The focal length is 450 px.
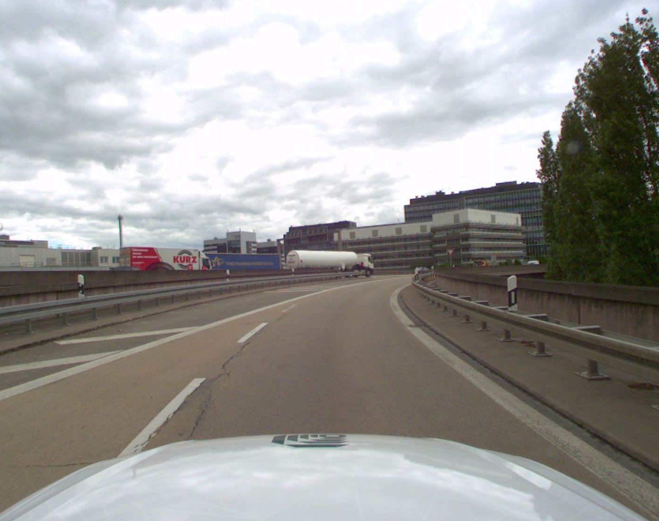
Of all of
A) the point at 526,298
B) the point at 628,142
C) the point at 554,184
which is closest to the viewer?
the point at 526,298

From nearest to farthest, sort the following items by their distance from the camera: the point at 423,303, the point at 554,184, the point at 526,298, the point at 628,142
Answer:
the point at 526,298 → the point at 423,303 → the point at 628,142 → the point at 554,184

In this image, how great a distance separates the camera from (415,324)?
11855 millimetres

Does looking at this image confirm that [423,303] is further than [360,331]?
Yes

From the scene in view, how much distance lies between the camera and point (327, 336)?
978 cm

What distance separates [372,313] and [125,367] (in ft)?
29.2

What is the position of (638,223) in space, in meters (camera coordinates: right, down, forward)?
(13.59, -1.59, 21.02)

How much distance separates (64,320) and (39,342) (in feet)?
12.3

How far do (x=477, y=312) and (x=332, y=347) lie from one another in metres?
2.89

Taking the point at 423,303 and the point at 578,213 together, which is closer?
the point at 423,303

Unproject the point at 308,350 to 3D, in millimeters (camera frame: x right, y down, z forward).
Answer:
(-416, 1611, 8235)

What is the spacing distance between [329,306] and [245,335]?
741cm

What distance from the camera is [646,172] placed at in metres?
20.7

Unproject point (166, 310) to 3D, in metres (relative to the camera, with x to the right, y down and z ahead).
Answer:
(-5.51, 1.68, 14.94)

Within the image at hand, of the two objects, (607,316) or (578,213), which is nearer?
(607,316)

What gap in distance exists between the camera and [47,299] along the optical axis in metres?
11.7

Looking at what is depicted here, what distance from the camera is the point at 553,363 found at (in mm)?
6465

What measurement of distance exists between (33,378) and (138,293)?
27.5ft

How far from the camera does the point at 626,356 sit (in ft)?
15.2

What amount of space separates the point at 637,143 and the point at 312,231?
5761 centimetres

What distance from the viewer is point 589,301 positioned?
24.6 feet

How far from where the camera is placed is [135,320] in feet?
40.4

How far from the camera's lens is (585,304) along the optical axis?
7.66 meters
